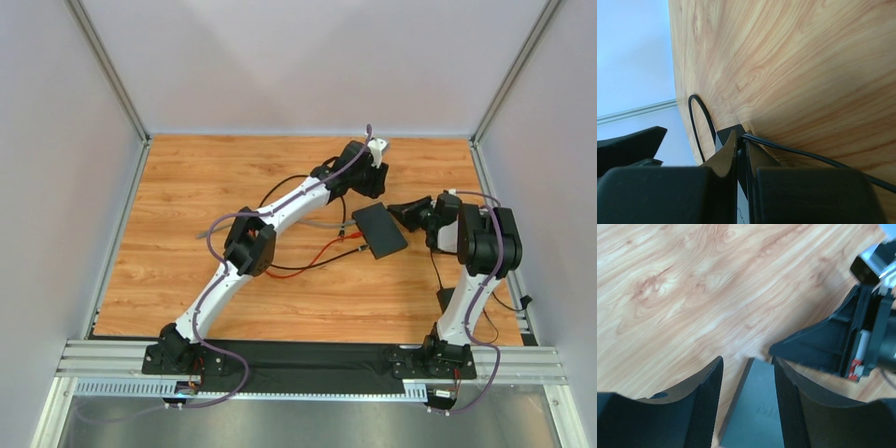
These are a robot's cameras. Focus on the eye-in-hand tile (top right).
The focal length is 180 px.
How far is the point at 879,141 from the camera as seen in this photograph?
0.06 metres

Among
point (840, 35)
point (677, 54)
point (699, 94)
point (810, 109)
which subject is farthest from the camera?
point (677, 54)

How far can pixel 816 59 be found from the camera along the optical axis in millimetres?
75

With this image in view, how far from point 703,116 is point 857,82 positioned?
0.30 m

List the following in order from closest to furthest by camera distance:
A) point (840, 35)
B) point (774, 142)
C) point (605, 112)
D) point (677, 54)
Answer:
1. point (840, 35)
2. point (774, 142)
3. point (677, 54)
4. point (605, 112)

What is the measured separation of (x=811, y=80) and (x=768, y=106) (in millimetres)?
44

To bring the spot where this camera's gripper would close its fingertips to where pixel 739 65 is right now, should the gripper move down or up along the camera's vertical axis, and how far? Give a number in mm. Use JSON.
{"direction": "up", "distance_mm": 57}

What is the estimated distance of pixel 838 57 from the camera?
66 millimetres

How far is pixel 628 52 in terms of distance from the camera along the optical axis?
0.47 meters

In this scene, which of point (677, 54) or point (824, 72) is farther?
point (677, 54)

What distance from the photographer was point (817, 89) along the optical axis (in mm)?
79

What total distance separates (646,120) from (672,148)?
0.633 feet

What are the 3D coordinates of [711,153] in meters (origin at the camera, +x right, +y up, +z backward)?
(-0.066, -0.086, -0.368)

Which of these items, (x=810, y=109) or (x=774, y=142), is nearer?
(x=810, y=109)

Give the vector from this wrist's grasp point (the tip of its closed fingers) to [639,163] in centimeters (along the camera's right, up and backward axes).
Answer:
(-8.8, -2.4, -0.3)

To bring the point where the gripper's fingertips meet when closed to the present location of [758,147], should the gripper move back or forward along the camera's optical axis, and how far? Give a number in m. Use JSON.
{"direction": "back", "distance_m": 0.042}

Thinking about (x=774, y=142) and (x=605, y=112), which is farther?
(x=605, y=112)

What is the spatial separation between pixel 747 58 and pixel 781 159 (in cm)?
7.4

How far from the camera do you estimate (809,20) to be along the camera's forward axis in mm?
72

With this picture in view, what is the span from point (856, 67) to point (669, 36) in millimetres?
499

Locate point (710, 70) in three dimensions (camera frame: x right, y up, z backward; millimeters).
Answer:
(-42, 50, -222)

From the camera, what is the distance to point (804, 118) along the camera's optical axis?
9.1cm

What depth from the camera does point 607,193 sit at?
31mm

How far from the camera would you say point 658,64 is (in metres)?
0.57

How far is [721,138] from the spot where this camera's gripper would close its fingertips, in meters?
0.03

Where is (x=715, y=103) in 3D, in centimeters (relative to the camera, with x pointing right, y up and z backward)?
(-3.8, 1.0, -24.0)

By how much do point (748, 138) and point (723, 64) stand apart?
8.4cm
